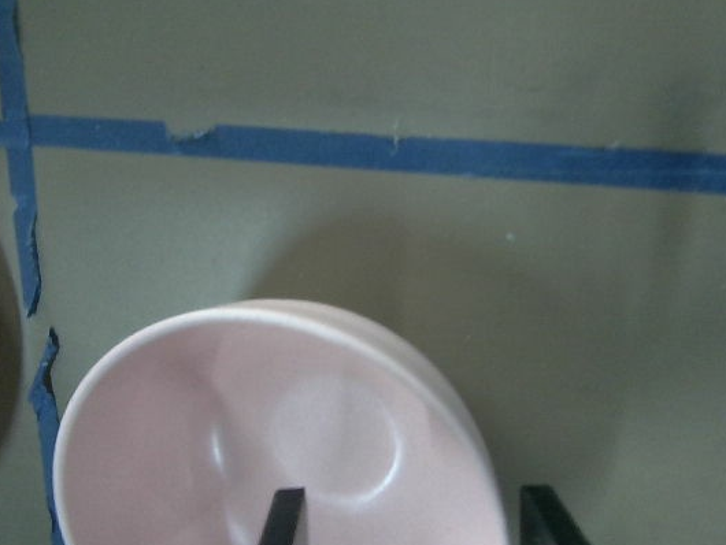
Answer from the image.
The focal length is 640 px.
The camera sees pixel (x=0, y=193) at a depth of 0.215m.
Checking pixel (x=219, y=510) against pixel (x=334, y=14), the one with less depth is pixel (x=334, y=14).
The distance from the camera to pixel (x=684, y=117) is 0.159m.
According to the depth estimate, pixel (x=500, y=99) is 0.169m from the camera.
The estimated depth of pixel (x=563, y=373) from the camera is 0.183m.
